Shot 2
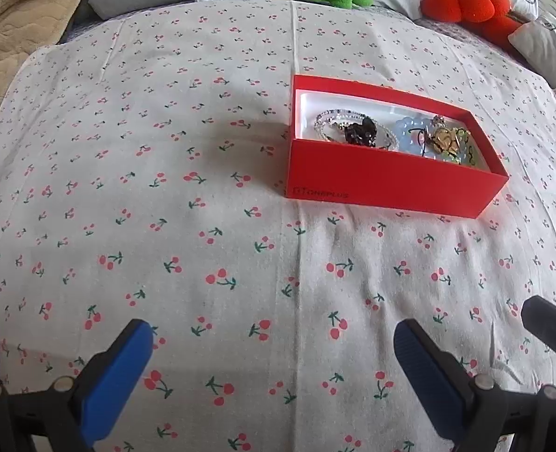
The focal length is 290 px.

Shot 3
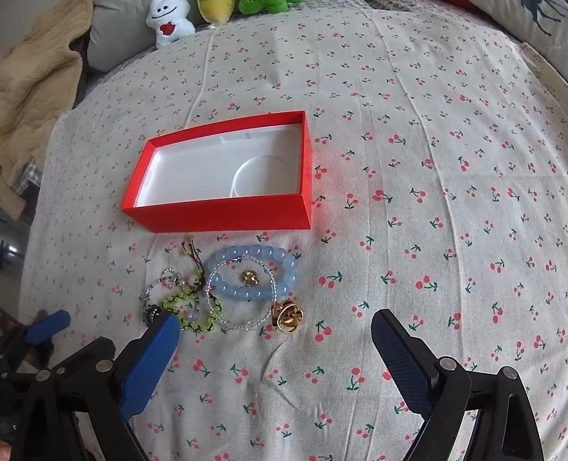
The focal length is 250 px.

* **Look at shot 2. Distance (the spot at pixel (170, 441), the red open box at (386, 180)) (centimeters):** 21.4
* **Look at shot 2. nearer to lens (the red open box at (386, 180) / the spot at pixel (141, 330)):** spot at pixel (141, 330)
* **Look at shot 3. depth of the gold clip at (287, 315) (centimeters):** 19.2
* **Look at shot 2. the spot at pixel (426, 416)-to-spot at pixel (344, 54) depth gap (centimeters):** 22.5
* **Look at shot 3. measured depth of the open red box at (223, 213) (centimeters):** 20.3
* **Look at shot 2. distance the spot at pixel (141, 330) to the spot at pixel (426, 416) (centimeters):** 15.8
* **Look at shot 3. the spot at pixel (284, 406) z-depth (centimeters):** 15.5
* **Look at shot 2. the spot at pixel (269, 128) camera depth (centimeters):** 25.4
